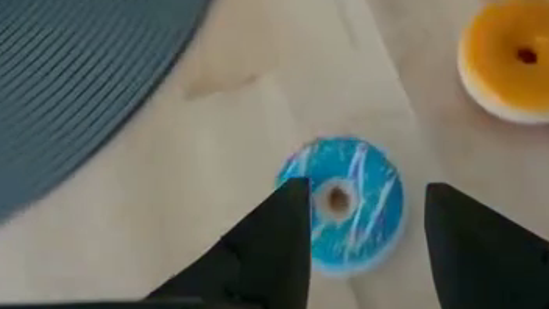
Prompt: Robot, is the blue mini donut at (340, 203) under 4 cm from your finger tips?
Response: no

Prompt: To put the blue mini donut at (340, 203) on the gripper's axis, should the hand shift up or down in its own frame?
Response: down

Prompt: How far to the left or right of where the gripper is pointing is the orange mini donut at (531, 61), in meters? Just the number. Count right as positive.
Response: 0.073

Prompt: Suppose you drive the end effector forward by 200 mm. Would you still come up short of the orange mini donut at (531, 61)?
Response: no

